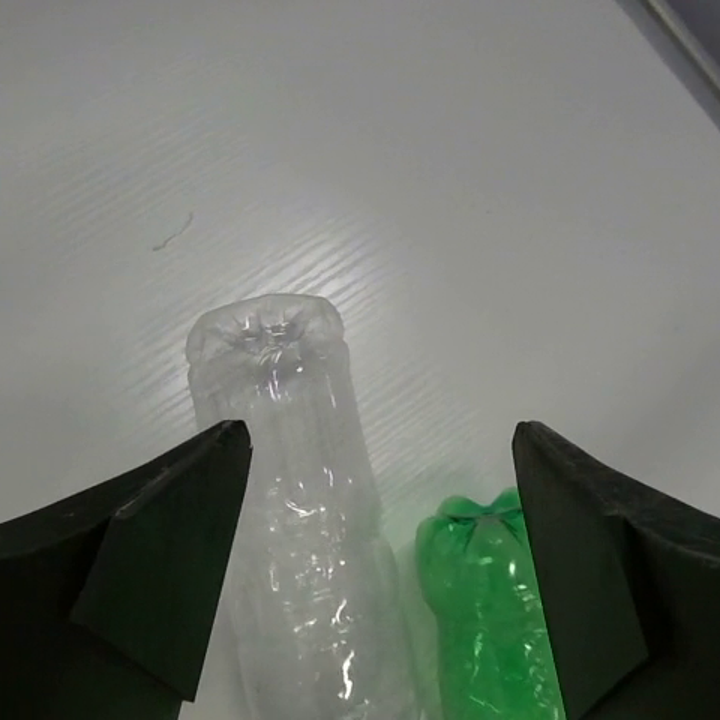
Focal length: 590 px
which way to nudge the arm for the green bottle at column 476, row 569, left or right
right

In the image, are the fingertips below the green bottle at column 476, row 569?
no

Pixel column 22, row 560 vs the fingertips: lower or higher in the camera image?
lower

